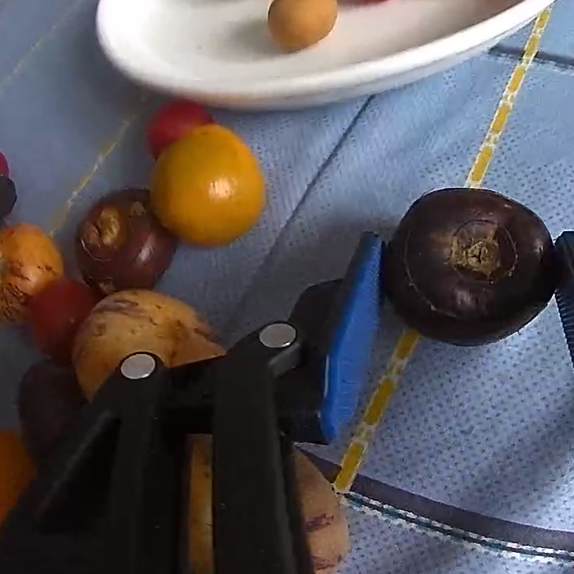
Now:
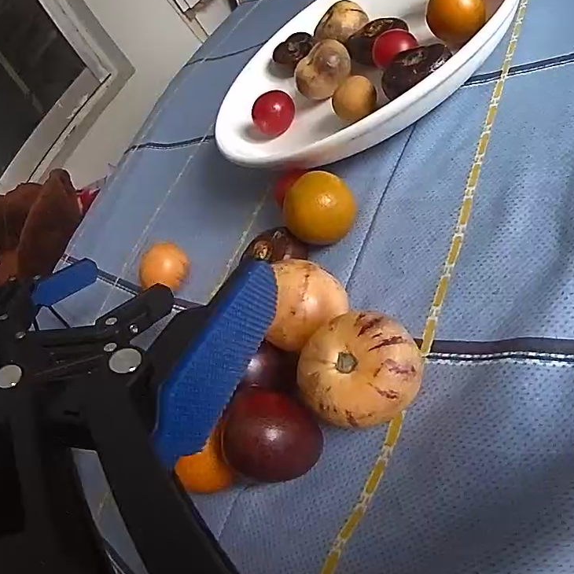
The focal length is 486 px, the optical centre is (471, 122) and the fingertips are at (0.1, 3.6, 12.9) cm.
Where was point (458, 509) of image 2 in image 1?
out of view
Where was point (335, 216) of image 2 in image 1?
[226, 215]
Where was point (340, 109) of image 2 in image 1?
[278, 26]
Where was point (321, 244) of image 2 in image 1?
[199, 243]
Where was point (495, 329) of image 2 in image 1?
[459, 488]
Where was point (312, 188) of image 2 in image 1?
[201, 160]
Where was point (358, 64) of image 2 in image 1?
out of view
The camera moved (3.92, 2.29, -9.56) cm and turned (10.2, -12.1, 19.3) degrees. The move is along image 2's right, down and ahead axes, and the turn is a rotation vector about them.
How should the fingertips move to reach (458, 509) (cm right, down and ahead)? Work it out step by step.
Match in image 1: out of view, so can't triangulate
Depth by eye ≈ 11.8 cm
Right of the camera ≈ -0.4 cm
Down from the camera ≈ 12.3 cm
From the fingertips = (right, down, depth) - fingertips = (-0.4, 12.3, 11.8) - (0.1, 3.6, 12.9) = (-0.5, 8.7, -1.1) cm
Between the fingers? no
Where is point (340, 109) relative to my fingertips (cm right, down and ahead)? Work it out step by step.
Match in image 1: (278, 26)
Lens distortion: large, but it has little effect on this depth
Corrected for the turn = (278, 26) rotated by (-10.2, 12.1, -19.3) degrees = (384, 163)
Parallax in y = 163 - 109 = 54 px
Pixels from centre = 163 - 122 = 41 px
Depth = (focal length · move down - pixels from centre · move ahead) / parallax = (486 · 2.29 - 41 · (-9.56)) / 54 = (1112.94 - (-391.96)) / 54 = 1504.9 / 54 = 27.9 cm
Right of the camera ≈ -7.7 cm
Down from the camera ≈ -0.8 cm
From the fingertips = (right, down, depth) - fingertips = (-7.7, -0.8, 27.9) - (0.1, 3.6, 12.9) = (-7.8, -4.4, 15.0) cm
Between the fingers? no
